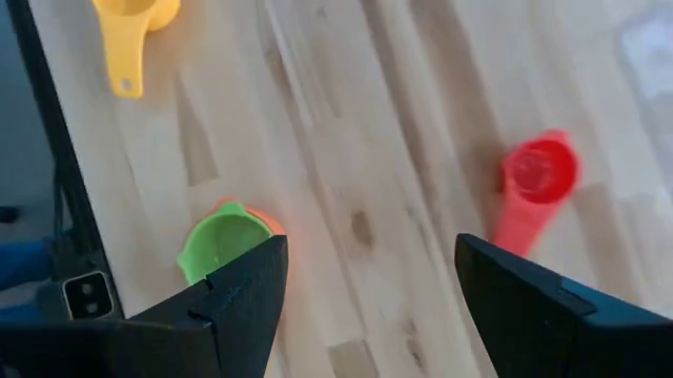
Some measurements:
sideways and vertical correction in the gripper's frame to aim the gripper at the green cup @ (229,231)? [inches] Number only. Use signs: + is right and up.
(-4, -3)
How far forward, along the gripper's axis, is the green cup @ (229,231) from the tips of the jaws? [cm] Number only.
18
